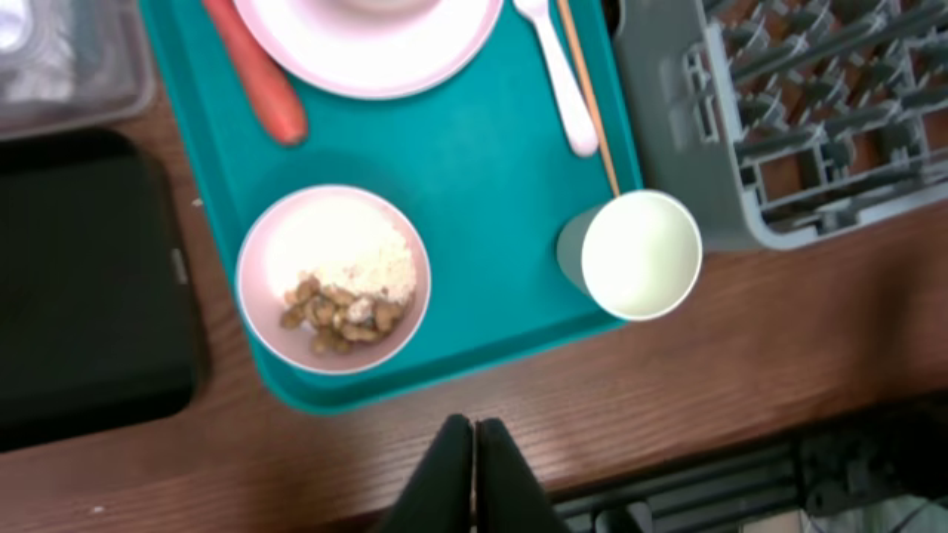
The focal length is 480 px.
Which horizontal and vertical shift centers the end effector on the pale pink plate seen at x=374, y=57?
[A] 2.8 inches to the right; 2.3 inches down
[B] 2.8 inches to the left; 2.3 inches up
[C] 2.8 inches to the left; 2.3 inches down
[D] 2.8 inches to the right; 2.3 inches up
B
how much to nudge the hand left or right for the pink bowl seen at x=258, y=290
[A] 5.5 inches to the right
[B] 5.5 inches to the left
B
How far ahead of the fingertips is the pale pink plate seen at x=374, y=57, measured along the gripper's pointing direction?
[A] 6.2 inches
[B] 3.4 inches
[C] 1.8 inches
[D] 11.6 inches
D
Forward distance along the approach axis, fingertips to the pink bowl?
[A] 3.3 inches
[B] 12.4 inches
[C] 5.1 inches
[D] 8.0 inches
D
